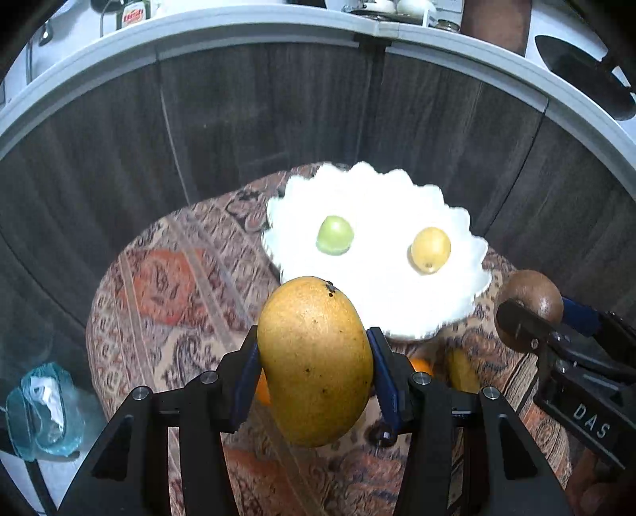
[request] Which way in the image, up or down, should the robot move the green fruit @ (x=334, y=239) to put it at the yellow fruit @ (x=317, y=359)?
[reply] Down.
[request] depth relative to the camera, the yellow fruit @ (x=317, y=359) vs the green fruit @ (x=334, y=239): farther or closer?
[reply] Closer.
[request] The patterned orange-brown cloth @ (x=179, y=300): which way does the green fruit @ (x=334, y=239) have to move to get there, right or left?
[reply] Left.
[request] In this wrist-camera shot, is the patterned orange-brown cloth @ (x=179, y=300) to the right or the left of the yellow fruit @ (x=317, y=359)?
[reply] Left.
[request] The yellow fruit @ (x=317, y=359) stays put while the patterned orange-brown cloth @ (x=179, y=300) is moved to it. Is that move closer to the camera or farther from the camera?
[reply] Closer.
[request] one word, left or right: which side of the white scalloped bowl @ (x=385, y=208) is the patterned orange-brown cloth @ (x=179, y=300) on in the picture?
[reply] Left.
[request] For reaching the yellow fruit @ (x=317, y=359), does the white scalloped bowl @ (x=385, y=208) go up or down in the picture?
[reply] Down.
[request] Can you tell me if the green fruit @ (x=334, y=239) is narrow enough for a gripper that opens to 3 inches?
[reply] Yes.
